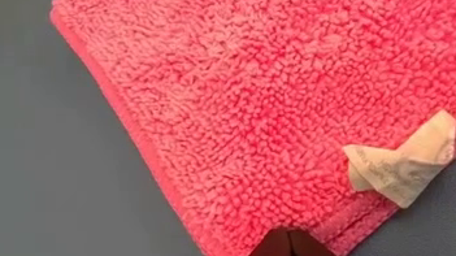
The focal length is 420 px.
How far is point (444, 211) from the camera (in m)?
0.10
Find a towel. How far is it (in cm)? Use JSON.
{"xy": [273, 51], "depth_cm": 12.3}
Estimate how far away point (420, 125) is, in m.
0.10
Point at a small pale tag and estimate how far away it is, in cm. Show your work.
Pixel: (396, 170)
Edge pixels: (352, 185), (454, 147)
Apparent size = √((454 − 352)² + (185 − 147)²) = 109 px
Physical size ≈ 2.5 cm
Depth = focal length × physical size / apparent size = 420 × 2.5 / 109 = 9.6 cm
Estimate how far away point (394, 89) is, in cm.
10.7
